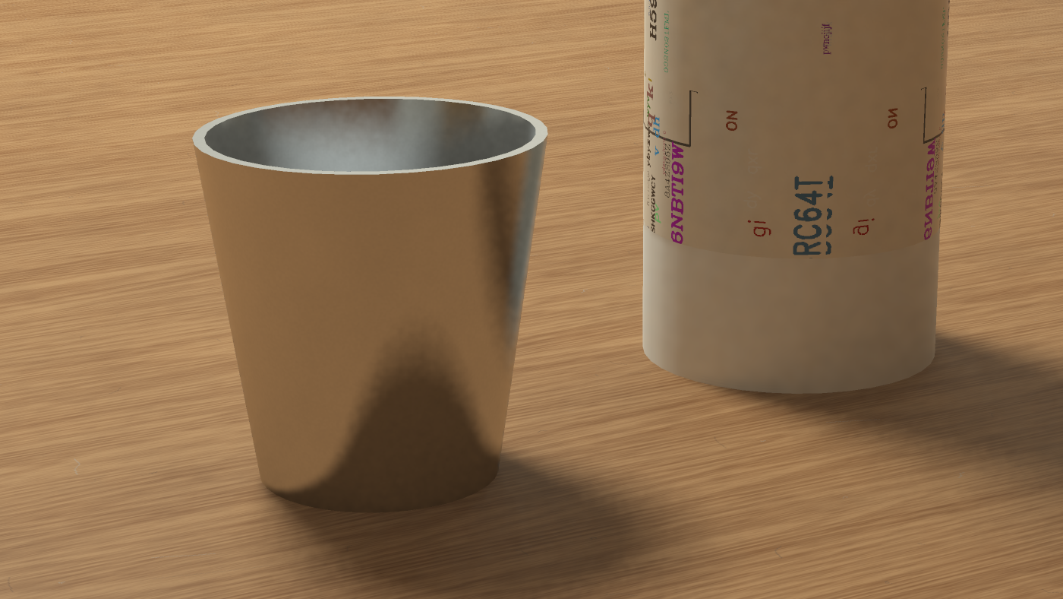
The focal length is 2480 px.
In three-dimensional space, how far apart are the spot at column 922, row 131 and the cup located at column 373, row 289? 18.9 cm
In three-dimensional space, how far apart are the spot at column 618, row 294 and the spot at column 1010, row 319? 12.5 cm
In three-dimensional space, how far apart are the spot at column 351, row 185 and the spot at column 762, row 366? 17.0 cm
In three-dimensional space, how far apart are the spot at column 944, row 241 and the spot at column 649, row 53? 19.4 cm
In this picture, how far from the camera is the cup located at column 373, row 289? 59.6 cm
